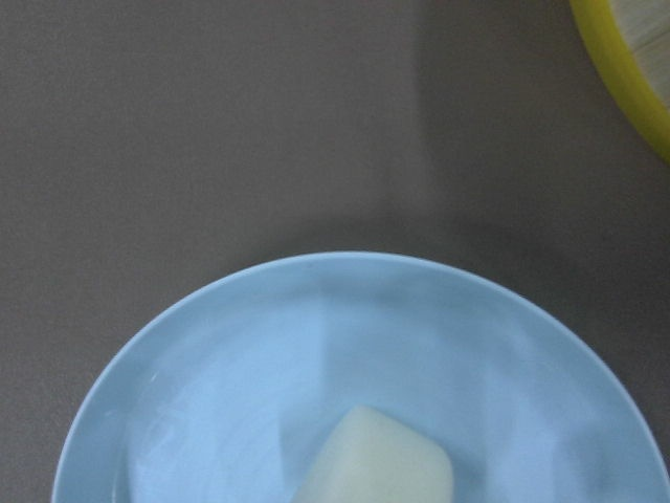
depth to pixel (x=474, y=74): 149 mm.
pixel (x=177, y=479) camera distance: 160 mm.
pixel (x=177, y=479) / pixel (x=48, y=410) distance: 51 mm.
pixel (x=249, y=377) depth estimate: 157 mm.
measured distance pixel (x=474, y=74) to pixel (x=274, y=265): 84 mm.
